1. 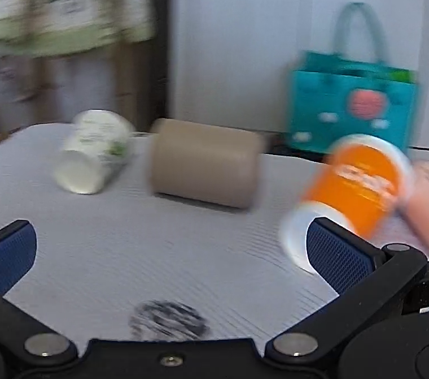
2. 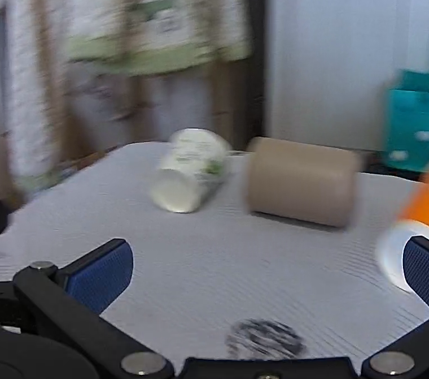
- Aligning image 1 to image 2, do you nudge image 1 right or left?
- Right.
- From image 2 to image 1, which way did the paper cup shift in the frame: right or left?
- Left.
